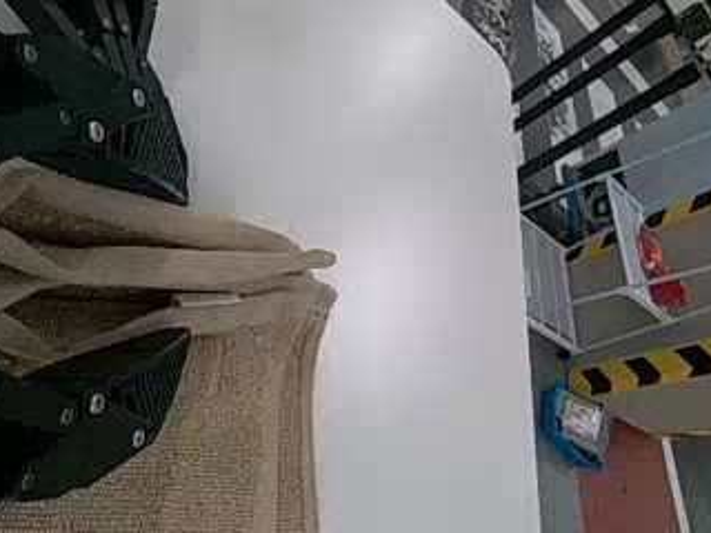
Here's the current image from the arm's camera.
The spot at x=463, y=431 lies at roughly 366 millimetres from the camera.
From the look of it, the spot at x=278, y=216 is 337 millimetres from the camera.
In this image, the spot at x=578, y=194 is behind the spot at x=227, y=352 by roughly 2185 millimetres.
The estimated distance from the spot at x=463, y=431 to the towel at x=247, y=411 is 181 millimetres.
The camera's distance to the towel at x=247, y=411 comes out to 261 millimetres.
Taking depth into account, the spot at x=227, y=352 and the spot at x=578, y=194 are 2535 millimetres apart.
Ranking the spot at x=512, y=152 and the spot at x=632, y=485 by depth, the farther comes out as the spot at x=632, y=485.
